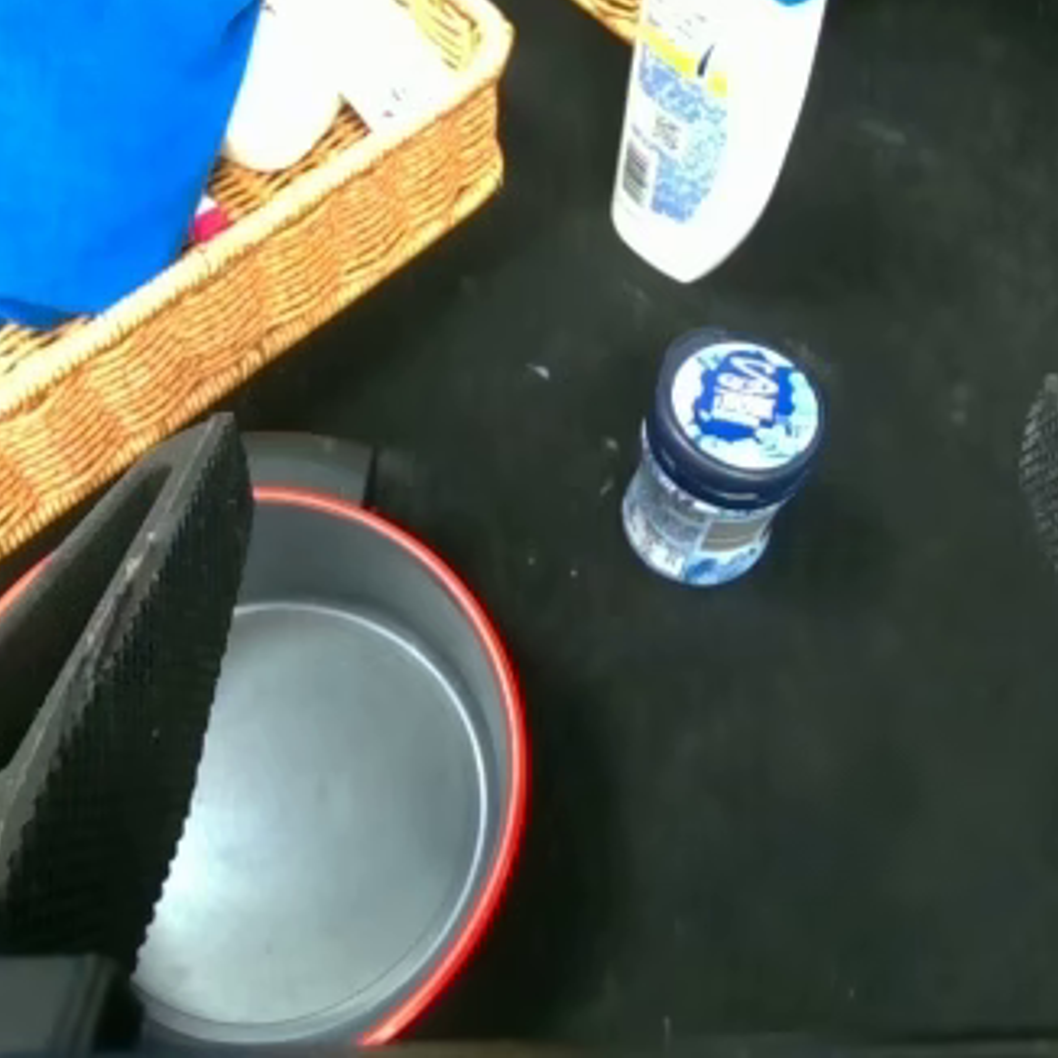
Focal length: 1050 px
Width-wise, the blue cap at pixel (735, 426) comes in at 4.4 cm.
From the viewpoint of this photo, the blue cap at pixel (735, 426) is 28.1 cm away.
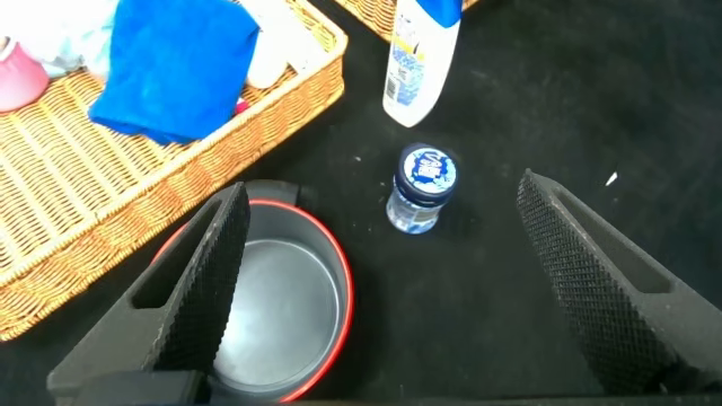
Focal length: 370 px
From the viewpoint of this photo, the blue cap at pixel (424, 178) is 27.7 cm away.
